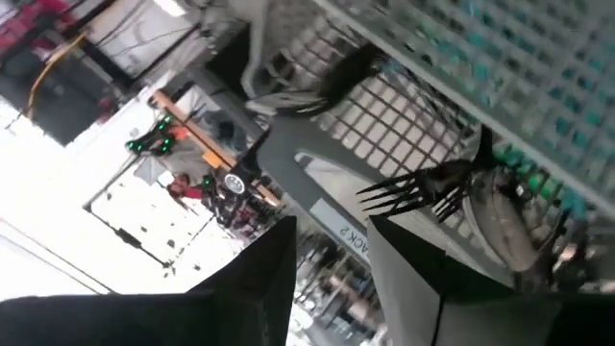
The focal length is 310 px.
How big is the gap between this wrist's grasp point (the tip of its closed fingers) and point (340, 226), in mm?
104

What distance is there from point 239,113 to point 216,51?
0.439 metres

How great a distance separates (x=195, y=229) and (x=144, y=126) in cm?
114.8

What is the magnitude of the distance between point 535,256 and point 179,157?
3016mm

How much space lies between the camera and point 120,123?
284.0 centimetres

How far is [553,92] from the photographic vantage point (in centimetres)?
15.5

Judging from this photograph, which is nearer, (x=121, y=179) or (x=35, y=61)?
(x=35, y=61)

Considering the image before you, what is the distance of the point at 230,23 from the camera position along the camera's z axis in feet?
7.714

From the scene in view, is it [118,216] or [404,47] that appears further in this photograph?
[118,216]

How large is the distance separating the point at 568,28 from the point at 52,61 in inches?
110.00

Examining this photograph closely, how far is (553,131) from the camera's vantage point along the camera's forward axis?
0.484ft

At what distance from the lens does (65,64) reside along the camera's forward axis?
2.143 metres

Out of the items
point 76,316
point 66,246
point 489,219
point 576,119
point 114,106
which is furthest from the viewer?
point 66,246

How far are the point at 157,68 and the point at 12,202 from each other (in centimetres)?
174.7

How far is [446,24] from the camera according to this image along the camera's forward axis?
0.161 metres

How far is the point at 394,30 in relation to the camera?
0.512ft

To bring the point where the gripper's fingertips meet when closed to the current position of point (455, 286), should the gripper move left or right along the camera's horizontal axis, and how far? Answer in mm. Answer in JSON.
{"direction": "right", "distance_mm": 18}

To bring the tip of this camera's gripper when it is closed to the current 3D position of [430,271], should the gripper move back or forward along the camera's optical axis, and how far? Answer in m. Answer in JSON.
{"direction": "back", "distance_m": 0.041}

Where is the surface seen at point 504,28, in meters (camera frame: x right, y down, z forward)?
(0.104, -0.079, 0.165)

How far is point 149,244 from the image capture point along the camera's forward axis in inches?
123.48

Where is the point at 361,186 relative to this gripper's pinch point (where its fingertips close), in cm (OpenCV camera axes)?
(2.6, -1.1, 10.8)

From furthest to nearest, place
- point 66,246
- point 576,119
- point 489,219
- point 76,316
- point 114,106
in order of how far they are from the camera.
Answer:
point 66,246
point 114,106
point 489,219
point 576,119
point 76,316

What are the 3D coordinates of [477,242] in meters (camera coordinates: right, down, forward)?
(0.114, 0.046, 0.211)

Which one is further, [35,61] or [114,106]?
[114,106]

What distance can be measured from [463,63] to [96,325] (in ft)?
0.565

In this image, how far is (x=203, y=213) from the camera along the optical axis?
129.43 inches

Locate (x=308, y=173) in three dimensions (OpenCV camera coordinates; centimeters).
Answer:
(-0.1, -0.2, 22.3)
